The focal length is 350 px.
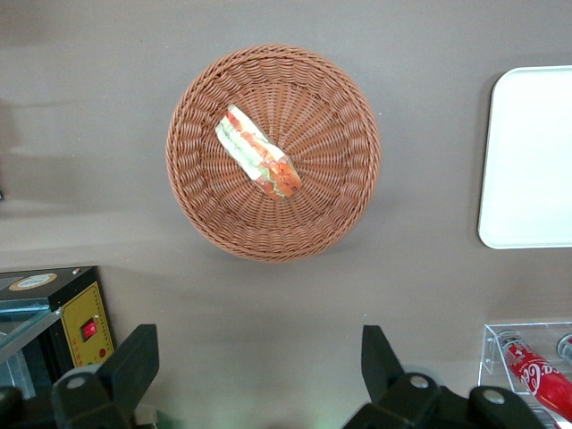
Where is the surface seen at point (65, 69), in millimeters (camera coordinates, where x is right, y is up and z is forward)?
(-325, 219, 502)

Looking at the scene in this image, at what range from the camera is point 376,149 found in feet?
1.524

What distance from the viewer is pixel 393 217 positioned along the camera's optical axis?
543 millimetres

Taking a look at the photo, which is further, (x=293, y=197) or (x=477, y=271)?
(x=477, y=271)

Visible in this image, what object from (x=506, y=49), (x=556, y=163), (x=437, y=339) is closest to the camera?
(x=506, y=49)

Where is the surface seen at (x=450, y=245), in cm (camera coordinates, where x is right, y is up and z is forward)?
(25.9, -4.2, 55.2)

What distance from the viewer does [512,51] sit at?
479mm

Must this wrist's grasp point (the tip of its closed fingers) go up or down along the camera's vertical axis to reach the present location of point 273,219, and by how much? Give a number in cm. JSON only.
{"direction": "up", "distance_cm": 5.2}

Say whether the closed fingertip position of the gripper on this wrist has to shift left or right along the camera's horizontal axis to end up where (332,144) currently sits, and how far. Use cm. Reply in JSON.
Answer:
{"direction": "right", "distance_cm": 7.6}

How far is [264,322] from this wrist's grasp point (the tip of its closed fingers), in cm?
45.1

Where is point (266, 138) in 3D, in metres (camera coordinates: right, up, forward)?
(-0.030, 0.113, 0.483)

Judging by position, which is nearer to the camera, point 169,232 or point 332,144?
point 332,144

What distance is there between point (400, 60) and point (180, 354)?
0.597 m

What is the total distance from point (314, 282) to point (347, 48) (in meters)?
0.359

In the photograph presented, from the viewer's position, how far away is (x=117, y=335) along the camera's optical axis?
2.005ft

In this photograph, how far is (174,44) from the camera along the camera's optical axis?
490mm

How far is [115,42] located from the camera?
0.491m

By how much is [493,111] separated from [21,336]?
68.8 centimetres

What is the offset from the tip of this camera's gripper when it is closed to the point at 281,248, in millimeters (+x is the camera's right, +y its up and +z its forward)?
(2, 8, 351)

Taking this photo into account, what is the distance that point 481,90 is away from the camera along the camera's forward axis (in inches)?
19.39

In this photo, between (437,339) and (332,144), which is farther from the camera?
(437,339)

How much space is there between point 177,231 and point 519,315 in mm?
585

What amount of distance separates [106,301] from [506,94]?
0.708 m

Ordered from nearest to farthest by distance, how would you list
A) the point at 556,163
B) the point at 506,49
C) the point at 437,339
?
the point at 506,49
the point at 556,163
the point at 437,339

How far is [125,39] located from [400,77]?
0.396 metres

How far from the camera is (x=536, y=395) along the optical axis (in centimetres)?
48.8

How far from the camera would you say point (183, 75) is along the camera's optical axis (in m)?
0.500
